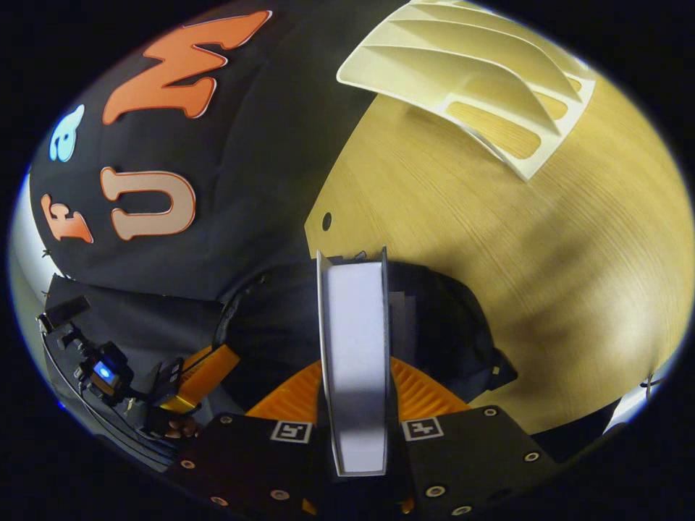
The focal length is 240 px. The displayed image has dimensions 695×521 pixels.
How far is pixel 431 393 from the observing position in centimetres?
8.8

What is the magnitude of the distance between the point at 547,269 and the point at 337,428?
24.8cm

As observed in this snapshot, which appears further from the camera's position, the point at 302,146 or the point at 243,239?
the point at 243,239

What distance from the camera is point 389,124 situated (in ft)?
1.379

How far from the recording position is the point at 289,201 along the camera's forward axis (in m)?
0.695

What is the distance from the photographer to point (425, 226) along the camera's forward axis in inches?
13.31

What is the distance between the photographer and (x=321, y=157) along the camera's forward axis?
59.0cm

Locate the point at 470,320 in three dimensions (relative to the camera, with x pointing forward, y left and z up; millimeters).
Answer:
(240, -145, -79)

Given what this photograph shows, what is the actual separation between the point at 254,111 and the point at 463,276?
0.543m

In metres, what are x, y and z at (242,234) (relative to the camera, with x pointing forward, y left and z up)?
(0.731, 0.355, 0.101)

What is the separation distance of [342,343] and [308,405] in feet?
0.138

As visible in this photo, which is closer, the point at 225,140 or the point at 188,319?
the point at 225,140

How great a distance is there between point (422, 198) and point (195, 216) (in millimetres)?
616

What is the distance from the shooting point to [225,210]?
0.612 metres

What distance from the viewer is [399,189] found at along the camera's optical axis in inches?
15.40

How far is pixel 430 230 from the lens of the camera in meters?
0.330

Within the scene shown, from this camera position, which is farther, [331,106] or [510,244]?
[331,106]
